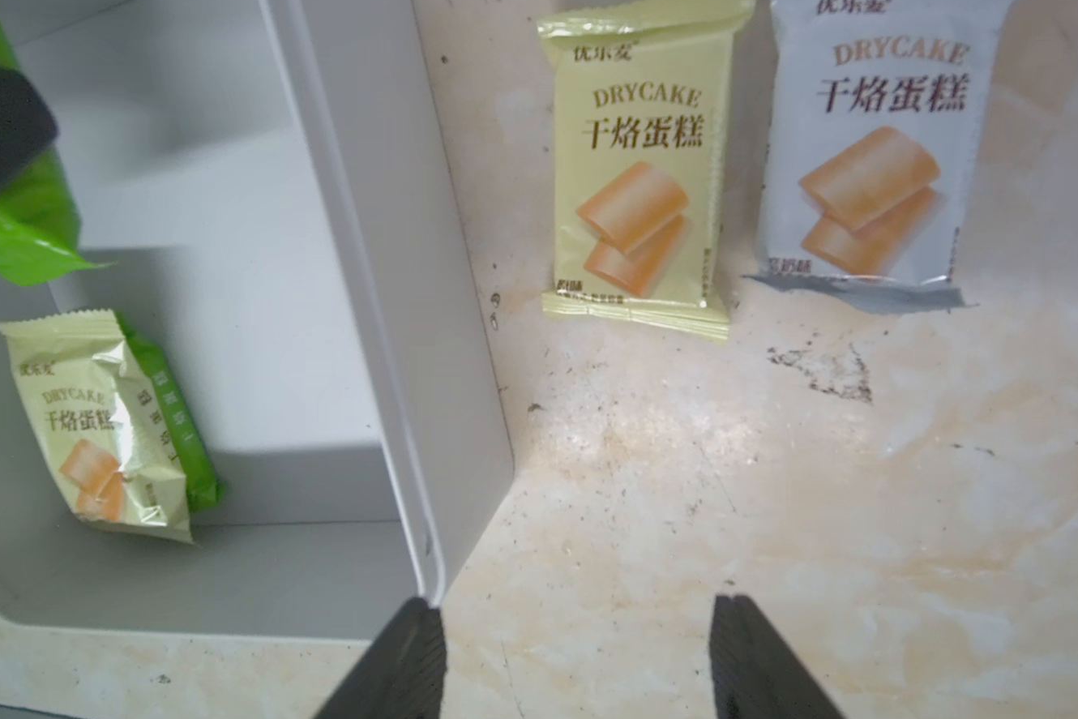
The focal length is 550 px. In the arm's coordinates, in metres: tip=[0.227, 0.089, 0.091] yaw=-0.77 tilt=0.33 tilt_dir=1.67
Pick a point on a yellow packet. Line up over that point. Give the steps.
Yellow packet: pixel (90, 428)
Where the gripper would land: (650, 394)
Offset right in the picture ≈ -0.186 m
Offset up in the picture ≈ -0.018 m
Picture right, in the arm's axes = (cos(yaw), sin(yaw)) = (cos(-0.77), sin(-0.77)) = (0.718, -0.696)
Picture up, in the arm's axes = (-sin(yaw), cos(yaw)) = (0.696, 0.718)
Move = offset right · picture right + offset up · picture up = -0.186 · (0.718, -0.696) + (-0.018) · (0.696, 0.718) = (-0.146, 0.117) m
Goal = tip + move = (0.227, 0.089) + (-0.146, 0.117) = (0.081, 0.206) m
Length of the move = √((-0.146)² + 0.117²) = 0.187 m
Already lined up (within 0.02 m)? 0.187 ≥ 0.02, so no
